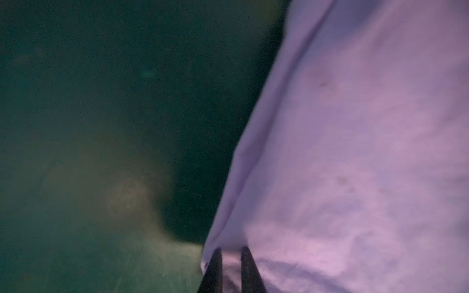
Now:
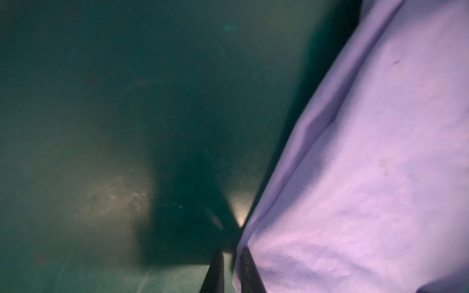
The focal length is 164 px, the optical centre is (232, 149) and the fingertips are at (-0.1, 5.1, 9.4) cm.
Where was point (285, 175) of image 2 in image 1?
[230, 199]
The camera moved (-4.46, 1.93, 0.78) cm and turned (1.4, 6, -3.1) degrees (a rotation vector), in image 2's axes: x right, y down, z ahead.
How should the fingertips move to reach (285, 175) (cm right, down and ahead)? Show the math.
Match in image 1: (230, 199)
Lens distortion: small
Corrected for the turn = (230, 199) rotated by (-1.4, -6, 3.1) degrees = (210, 203)
Parallax in x = 210 - 285 = -75 px
Pixels from centre = 210 - 232 = -22 px
Depth = (focal length * move right - pixels from centre * move ahead) / parallax = (164 * (-4.46) - (-22) * 0.78) / (-75) = (-731.44 - (-17.16)) / (-75) = -714.28 / (-75) = 9.5 cm
Right of the camera = (x - centre x) * depth / focal length = (285 - 232) * 9.5 / 164 = 3.1 cm
Down from the camera = (y - centre y) * depth / focal length = (175 - 149) * 9.5 / 164 = 1.5 cm
Offset = (right, down, depth) - fingertips = (3.1, 1.5, 9.5) - (-0.1, 5.1, 9.4) = (3.2, -3.6, 0.1) cm
Between the fingers? no
